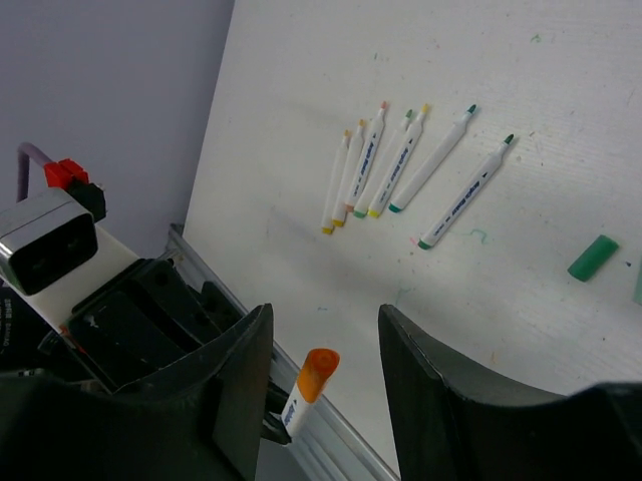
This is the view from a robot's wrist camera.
[request] What's the lateral misalignment of the white pen near [492, 164] relative to the jaws? Tell me briefly.
[reply] Taken left-right from the claw, the white pen near [492, 164] is located 12.3 cm right.
[request] Along the line the hand is pointing, how far ahead of the fingertips does the white pen near [492, 164] lie? Tell me briefly.
[reply] The approach depth from the fingertips to the white pen near [492, 164] is about 15.4 cm.
